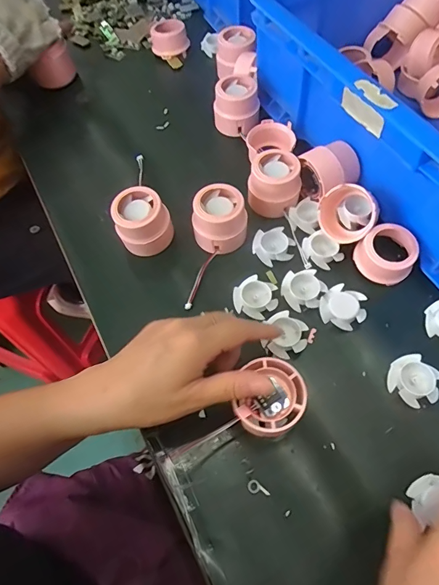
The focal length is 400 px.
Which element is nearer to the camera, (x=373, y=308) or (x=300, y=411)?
(x=300, y=411)

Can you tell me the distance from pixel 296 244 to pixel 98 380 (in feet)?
0.735

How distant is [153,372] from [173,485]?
0.103 m

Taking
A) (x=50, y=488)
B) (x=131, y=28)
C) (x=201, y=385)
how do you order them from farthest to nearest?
(x=131, y=28) → (x=50, y=488) → (x=201, y=385)

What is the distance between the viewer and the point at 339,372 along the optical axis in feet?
1.110

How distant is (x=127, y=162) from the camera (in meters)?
0.503

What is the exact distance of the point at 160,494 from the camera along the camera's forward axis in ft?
1.436

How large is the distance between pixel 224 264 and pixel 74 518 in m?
0.287

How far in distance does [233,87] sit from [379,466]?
41.7cm

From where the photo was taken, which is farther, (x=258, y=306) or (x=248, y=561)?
(x=258, y=306)

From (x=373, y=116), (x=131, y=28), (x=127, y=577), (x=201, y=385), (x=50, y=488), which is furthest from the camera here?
(x=131, y=28)

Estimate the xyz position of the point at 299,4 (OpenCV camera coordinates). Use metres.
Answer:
(0.083, -0.302, 0.413)

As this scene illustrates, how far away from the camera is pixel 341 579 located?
0.269 m

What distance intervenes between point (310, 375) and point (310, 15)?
0.381 m

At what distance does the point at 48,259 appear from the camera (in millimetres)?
603

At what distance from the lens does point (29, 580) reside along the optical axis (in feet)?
1.078

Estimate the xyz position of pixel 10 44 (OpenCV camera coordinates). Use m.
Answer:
(-0.241, -0.287, 0.457)

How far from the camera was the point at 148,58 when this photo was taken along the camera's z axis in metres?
0.552

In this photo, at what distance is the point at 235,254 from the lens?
1.320 feet

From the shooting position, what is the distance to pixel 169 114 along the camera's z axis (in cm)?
50.0

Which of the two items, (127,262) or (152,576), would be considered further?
(127,262)

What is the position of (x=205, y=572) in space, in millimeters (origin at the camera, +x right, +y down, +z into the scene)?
(-10, 194, 273)

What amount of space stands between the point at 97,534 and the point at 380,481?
0.258 metres
